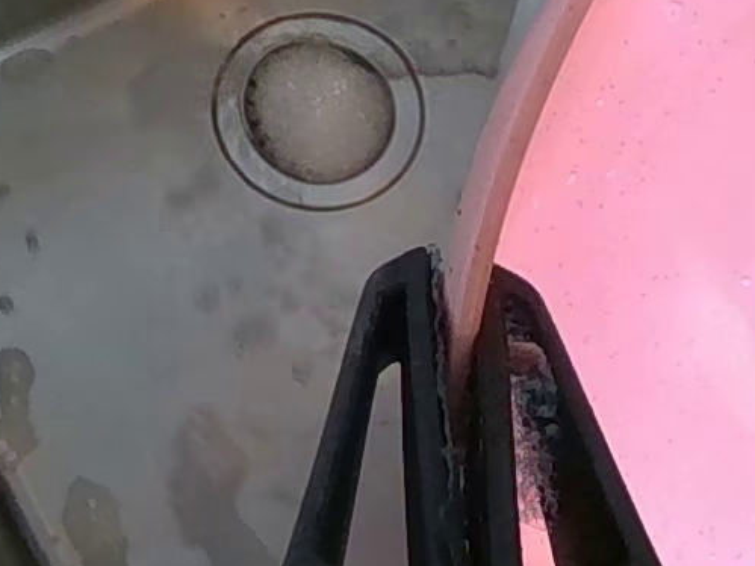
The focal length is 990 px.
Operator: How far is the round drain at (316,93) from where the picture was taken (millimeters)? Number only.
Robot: 551
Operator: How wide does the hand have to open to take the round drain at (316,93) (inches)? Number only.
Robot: 4.6
